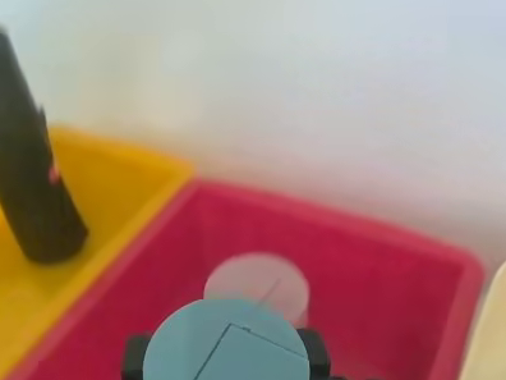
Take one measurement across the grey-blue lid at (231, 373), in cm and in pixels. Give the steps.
Physical size ≈ 4.9 cm
Opposite edges: (143, 373), (308, 373)
Size in pixels = 308 - 143 = 165 px
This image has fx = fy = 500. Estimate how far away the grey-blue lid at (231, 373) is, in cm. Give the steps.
Depth = focal length × physical size / size in pixels = 500 × 4.9 / 165 = 14.8 cm
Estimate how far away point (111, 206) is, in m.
0.386
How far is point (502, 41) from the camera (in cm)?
24.0
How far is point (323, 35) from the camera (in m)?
0.281
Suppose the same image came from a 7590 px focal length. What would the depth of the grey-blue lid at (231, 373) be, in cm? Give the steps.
Depth = focal length × physical size / size in pixels = 7590 × 4.9 / 165 = 225.4 cm
